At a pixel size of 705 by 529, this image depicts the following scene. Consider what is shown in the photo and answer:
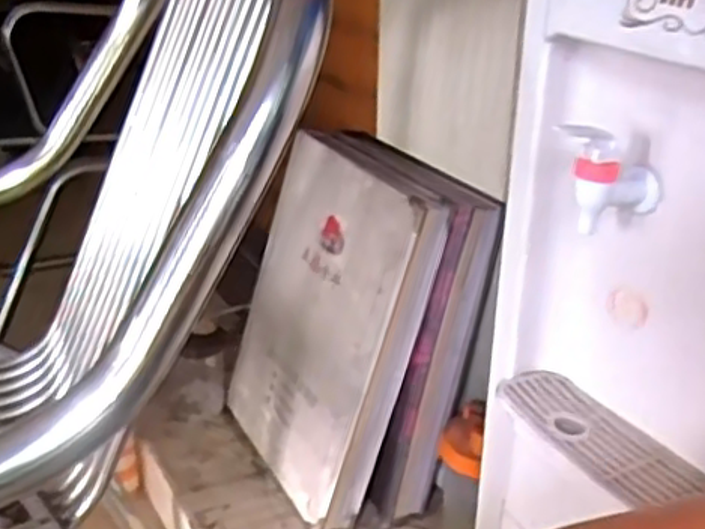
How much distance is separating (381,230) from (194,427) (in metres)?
0.462

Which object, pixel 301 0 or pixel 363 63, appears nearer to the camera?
pixel 301 0

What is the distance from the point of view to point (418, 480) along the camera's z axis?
1.083 meters

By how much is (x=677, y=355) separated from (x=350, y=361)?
50.5cm

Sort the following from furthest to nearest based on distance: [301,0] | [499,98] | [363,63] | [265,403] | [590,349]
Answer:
[363,63]
[265,403]
[499,98]
[590,349]
[301,0]

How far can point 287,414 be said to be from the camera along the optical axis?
1134 mm

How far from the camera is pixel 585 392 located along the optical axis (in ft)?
2.042

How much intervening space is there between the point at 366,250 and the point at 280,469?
329 mm

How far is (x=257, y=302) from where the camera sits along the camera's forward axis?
123.4cm

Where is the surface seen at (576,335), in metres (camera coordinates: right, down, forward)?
(0.156, 0.049, 0.606)

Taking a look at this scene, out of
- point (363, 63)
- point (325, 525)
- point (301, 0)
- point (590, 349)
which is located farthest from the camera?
point (363, 63)

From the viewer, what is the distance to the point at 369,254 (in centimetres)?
100.3

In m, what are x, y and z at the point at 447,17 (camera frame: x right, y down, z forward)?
(0.105, -0.275, 0.940)

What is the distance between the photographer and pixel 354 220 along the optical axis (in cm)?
103.5

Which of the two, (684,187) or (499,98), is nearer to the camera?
(684,187)

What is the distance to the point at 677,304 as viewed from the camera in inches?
21.49

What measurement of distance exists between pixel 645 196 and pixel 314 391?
24.79 inches

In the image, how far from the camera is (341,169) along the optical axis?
1.047 meters

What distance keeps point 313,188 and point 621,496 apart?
65.1 cm

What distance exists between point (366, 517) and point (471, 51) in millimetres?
587

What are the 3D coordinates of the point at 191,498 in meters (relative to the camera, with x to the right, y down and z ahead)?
(-0.202, 0.292, 1.095)

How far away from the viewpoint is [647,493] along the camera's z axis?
1.755 ft

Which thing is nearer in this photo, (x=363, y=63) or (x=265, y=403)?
(x=265, y=403)
